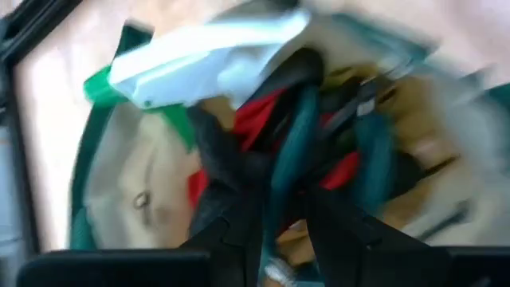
How far must the end effector move forward until its tips are level with the white-and-green spray bottle at <208, 59>?
Answer: 14 mm.
By how much, and which way, is the white-and-green spray bottle at <208, 59> off to the side of the gripper?
1) 30 mm left
2) 30 mm right
Answer: 1) 30 mm left
How far to go forward till I'm level with the red glove at <253, 115>?
1) 11 mm
2) 23 mm
Answer: 2) 23 mm
From the jaws, how far left or right is the green shear handle at <283, 200>?
Answer: 1 mm right.
